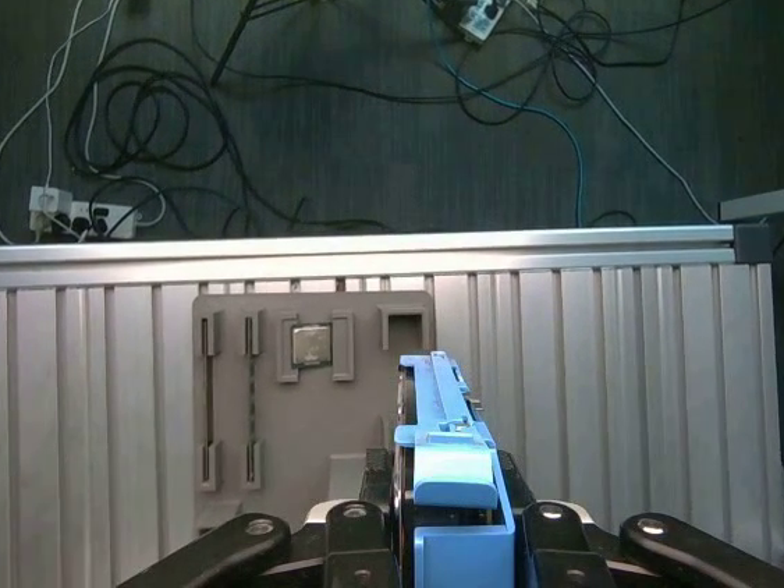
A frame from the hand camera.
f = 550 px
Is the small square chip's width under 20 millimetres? No
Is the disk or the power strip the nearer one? disk
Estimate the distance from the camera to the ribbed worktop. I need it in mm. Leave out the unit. 519
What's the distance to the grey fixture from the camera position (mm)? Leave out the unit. 467
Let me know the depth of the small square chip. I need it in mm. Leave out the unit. 471
